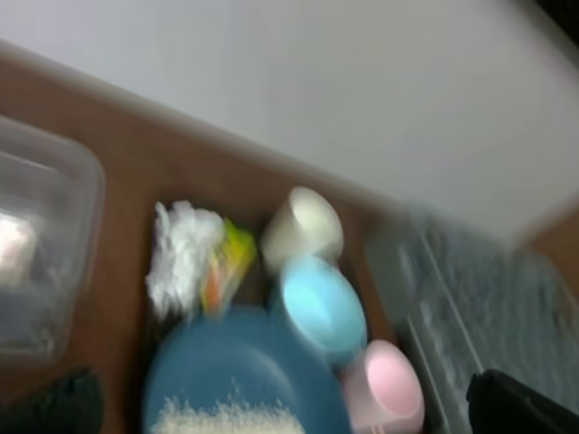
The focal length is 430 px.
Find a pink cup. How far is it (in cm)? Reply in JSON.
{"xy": [383, 396], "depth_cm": 42.0}
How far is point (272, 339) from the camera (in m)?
0.43
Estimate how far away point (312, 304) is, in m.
0.53
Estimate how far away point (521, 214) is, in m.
1.01
